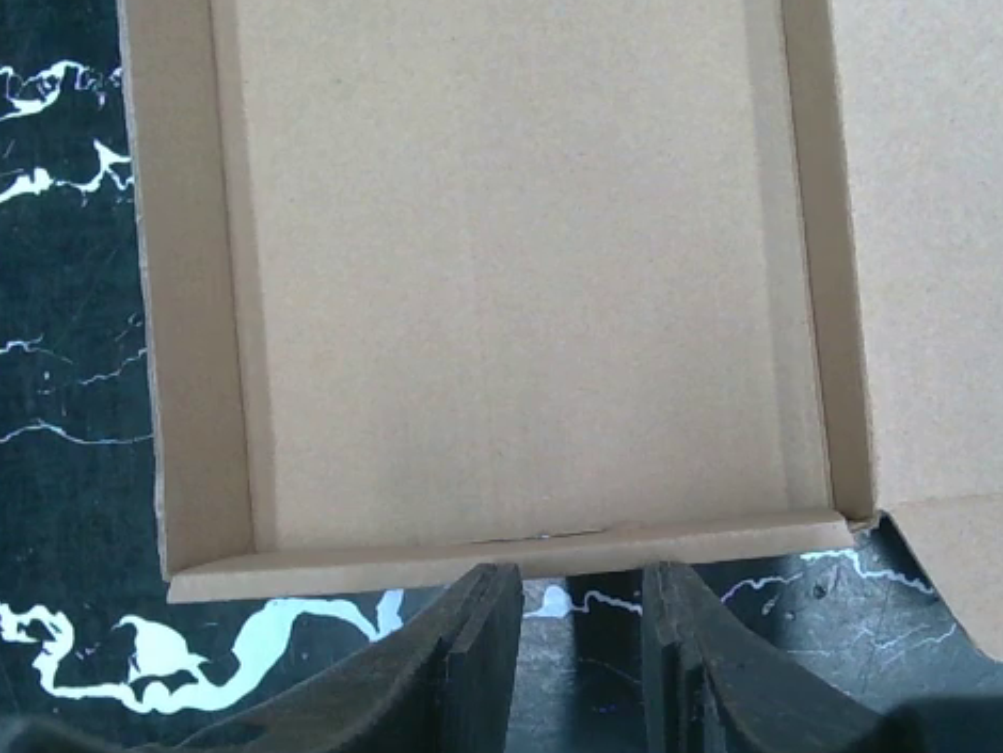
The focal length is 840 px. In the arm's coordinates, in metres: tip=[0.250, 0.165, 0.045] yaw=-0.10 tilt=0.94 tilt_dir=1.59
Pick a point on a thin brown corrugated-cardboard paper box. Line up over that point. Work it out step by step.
Thin brown corrugated-cardboard paper box: pixel (562, 269)
Spot straight below the gripper: (578, 578)
Error right in the picture ~ -0.007 m
Error up in the picture ~ 0.065 m
Picture right, in the arm's axes = (cos(yaw), sin(yaw)) = (cos(-0.10), sin(-0.10)) = (0.995, -0.100)
Picture up, in the arm's axes = (-sin(yaw), cos(yaw)) = (0.100, 0.995)
Move = error right * picture right + error up * picture up = -0.007 * (0.995, -0.100) + 0.065 * (0.100, 0.995) = (0.000, 0.065) m
Target = tip + move = (0.250, 0.165) + (0.000, 0.065) = (0.250, 0.230) m
Length of the move = sqrt(0.000**2 + 0.065**2) = 0.065 m
Already lined up (within 0.02 m)? 0.065 >= 0.02, so no
